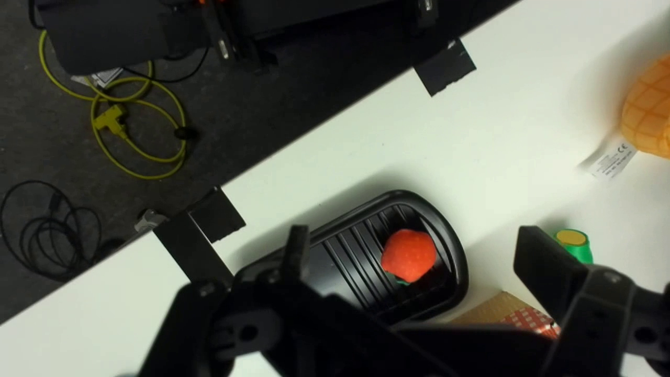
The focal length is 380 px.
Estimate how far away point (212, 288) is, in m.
0.109
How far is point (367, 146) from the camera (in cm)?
39.9
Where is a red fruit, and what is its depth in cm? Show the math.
Position in the image: (410, 252)
Edge pixels: (386, 241), (432, 265)
Apparent size = √((432 - 386)² + (265 - 241)²) = 52 px
Real size ≈ 5.1 cm
Distance from the camera = focal length · real size / apparent size = 380 · 5.1 / 52 = 37.3 cm
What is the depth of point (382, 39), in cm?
111.9
